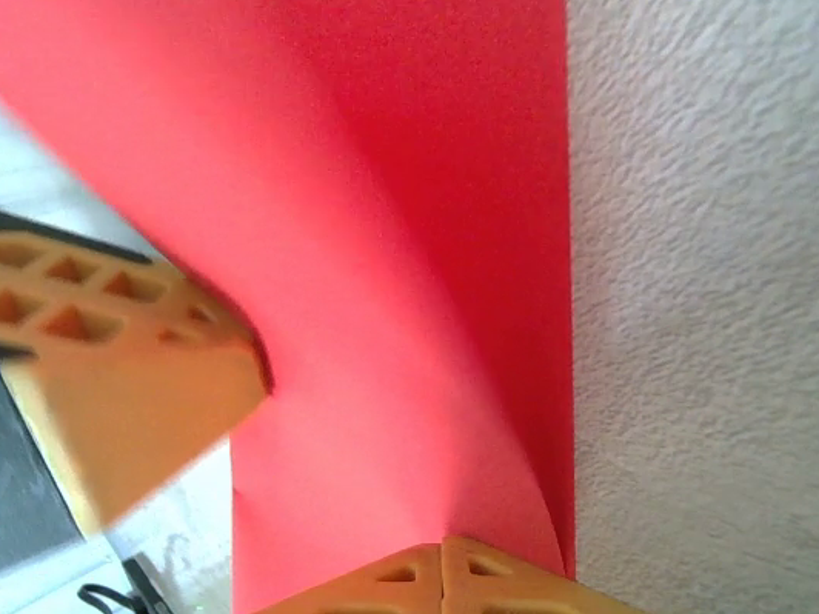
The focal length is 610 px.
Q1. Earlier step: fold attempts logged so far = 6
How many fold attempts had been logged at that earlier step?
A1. 6 fold attempts had been logged.

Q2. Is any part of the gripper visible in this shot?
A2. Yes, at the bottom edge.

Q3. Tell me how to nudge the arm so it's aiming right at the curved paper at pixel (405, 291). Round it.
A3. left 1 cm, then up 5 cm

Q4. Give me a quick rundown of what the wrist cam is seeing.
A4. A red sheet fills the middle of the view, with part of it curling over itself. Orange gripper-like parts with triangular cutouts show at the left and the bottom edge. There's a pale textured surface on the right, and a dark panel and a black cable at the lower left.

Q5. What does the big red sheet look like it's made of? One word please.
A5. Paper

